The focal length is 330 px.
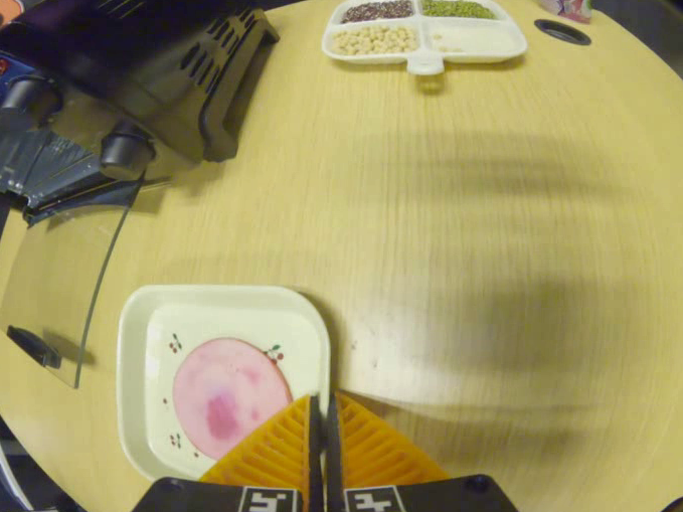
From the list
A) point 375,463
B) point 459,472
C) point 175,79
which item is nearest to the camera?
point 375,463

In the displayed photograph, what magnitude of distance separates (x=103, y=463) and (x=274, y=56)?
18.36 inches

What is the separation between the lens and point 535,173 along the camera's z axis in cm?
15.3

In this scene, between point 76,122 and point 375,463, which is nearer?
point 375,463

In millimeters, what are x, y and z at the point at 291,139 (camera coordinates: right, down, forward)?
(-33, -90, 205)

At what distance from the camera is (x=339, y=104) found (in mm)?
204

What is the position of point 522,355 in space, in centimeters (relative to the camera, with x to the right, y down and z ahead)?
(8.6, 5.1, 12.9)

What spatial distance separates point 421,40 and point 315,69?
0.091m

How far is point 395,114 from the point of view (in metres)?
0.189

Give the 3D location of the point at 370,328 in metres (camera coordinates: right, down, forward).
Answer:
(0.015, 0.040, 0.154)

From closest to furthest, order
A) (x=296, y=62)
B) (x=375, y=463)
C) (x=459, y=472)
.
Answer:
(x=375, y=463) → (x=459, y=472) → (x=296, y=62)

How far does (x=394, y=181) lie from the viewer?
175 mm

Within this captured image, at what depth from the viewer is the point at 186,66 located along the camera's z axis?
156mm

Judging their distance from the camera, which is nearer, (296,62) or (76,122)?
(76,122)

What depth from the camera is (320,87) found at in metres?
0.215

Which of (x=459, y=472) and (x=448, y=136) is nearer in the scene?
(x=459, y=472)

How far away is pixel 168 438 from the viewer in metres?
0.162

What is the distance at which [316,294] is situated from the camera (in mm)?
168

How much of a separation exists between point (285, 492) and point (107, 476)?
0.281 metres

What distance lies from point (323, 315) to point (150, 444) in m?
0.171

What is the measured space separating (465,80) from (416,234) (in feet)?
0.449

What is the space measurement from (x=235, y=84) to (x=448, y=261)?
20.9cm

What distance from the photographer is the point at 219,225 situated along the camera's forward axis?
0.200m
